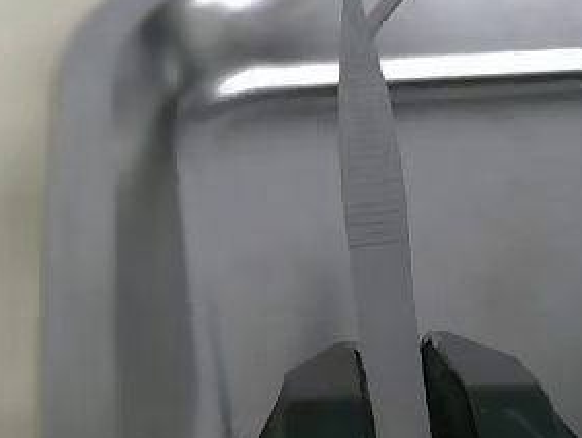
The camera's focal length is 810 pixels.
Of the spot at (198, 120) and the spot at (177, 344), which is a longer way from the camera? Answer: It would be the spot at (198, 120).
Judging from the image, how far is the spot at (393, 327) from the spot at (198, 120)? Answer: Close to 10.8 cm.
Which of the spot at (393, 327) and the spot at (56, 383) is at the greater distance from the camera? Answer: The spot at (56, 383) is further.
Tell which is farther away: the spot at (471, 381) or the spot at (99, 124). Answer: The spot at (99, 124) is further away.
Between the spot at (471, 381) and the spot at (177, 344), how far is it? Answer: Straight line: 7.6 cm.
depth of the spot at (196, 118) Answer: 19.2 cm.
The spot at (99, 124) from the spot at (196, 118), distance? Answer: Roughly 3.5 cm in a straight line.
